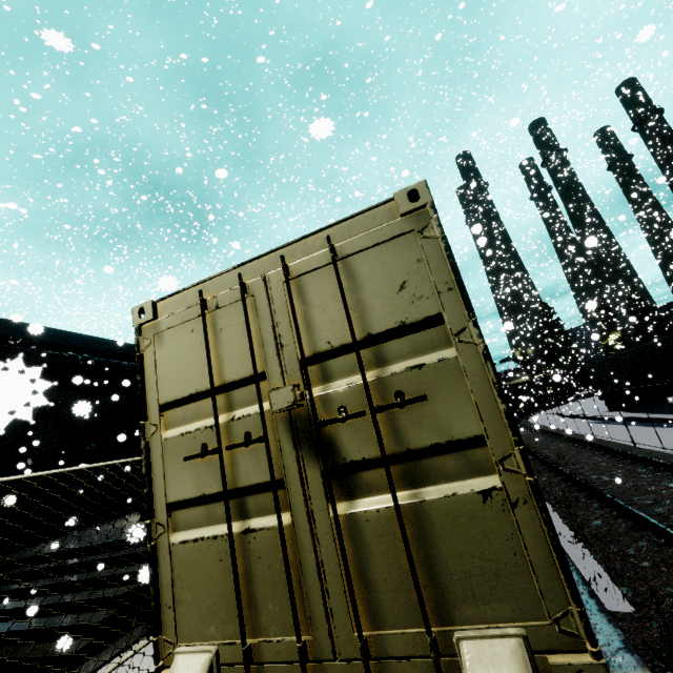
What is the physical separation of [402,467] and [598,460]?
13222mm

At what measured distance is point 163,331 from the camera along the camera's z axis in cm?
276

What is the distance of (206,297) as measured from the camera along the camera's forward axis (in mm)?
2668

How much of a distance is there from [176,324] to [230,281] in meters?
0.58

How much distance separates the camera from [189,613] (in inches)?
86.5

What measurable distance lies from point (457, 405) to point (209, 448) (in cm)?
171

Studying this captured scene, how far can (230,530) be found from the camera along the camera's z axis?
7.04ft

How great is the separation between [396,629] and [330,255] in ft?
7.16

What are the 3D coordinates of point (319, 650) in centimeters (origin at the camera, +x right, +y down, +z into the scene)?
(-10, 175, 187)

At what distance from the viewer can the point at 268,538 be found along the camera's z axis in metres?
2.11

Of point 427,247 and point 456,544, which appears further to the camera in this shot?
point 427,247

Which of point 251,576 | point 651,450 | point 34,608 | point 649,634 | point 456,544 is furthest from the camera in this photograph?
point 651,450

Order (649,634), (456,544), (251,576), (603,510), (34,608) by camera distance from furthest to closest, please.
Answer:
(603,510)
(34,608)
(649,634)
(251,576)
(456,544)

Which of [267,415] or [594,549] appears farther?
[594,549]

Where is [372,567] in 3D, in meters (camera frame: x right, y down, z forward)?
(0.20, 1.28, 1.87)

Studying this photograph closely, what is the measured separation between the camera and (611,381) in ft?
74.5

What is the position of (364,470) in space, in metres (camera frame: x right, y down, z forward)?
(0.17, 0.80, 2.02)

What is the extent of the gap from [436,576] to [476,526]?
340mm

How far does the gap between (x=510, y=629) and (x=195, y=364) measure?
242cm

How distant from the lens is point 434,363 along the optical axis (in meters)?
1.97

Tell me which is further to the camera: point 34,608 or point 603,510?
point 603,510

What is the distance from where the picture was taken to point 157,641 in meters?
2.19

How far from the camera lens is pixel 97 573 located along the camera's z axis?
8.22 m
